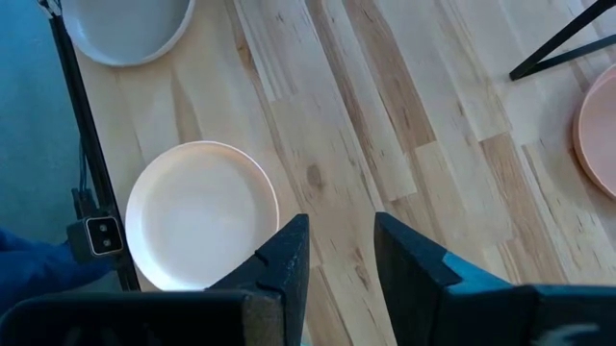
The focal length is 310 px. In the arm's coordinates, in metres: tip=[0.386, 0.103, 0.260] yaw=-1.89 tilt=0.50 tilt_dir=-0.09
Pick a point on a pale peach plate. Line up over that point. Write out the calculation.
Pale peach plate: pixel (595, 120)
Going straight down, the gripper lands at: (350, 217)
Error right in the picture ~ 0.286 m
Error up in the picture ~ 0.111 m
Picture right, in the arm's axes = (cos(yaw), sin(yaw)) = (cos(-1.89), sin(-1.89)) = (-0.314, -0.949)
Picture up, in the arm's axes = (-sin(yaw), cos(yaw)) = (0.949, -0.314)
Move = error right * picture right + error up * picture up = 0.286 * (-0.314, -0.949) + 0.111 * (0.949, -0.314) = (0.016, -0.306) m
Goal = tip + move = (0.386, 0.103) + (0.016, -0.306) = (0.402, -0.203) m
Distance to move = sqrt(0.016**2 + (-0.306)**2) = 0.306 m
Lined up already (within 0.02 m)? 0.306 >= 0.02, so no
